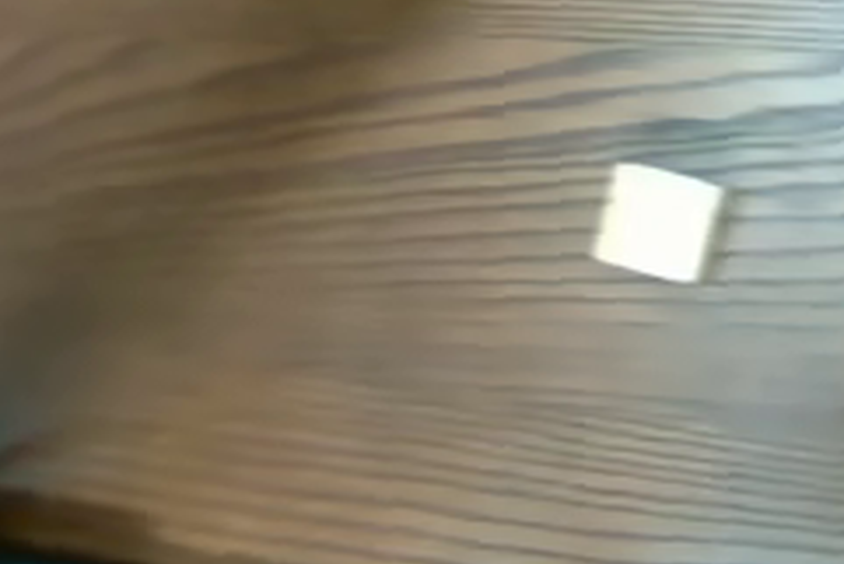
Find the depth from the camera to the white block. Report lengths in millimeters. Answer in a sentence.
From the viewpoint of this photo, the white block is 339 mm away.

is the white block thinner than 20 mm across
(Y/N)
N

